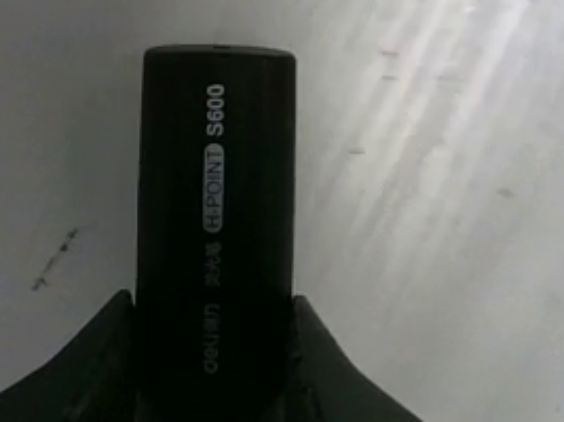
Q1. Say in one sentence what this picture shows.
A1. A black deli H-POINT S600 highlighter sits between two dark gripper fingers above a pale surface.

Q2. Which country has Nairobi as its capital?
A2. Nairobi is the capital of Kenya.

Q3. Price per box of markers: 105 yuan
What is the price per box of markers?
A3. 105 yuan

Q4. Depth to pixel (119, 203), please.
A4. ~16.0 cm

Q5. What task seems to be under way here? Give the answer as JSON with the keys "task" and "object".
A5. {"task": "gripping or holding an object", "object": "black highlighter"}

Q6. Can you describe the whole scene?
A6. A dark, flat-sided item with pale printing on it stands out in front of a light grey, slightly shiny surface. The surface has a few small marks and streaks of reflected light. Dark gripper fingers come in from the bottom edge on both sides of the item.

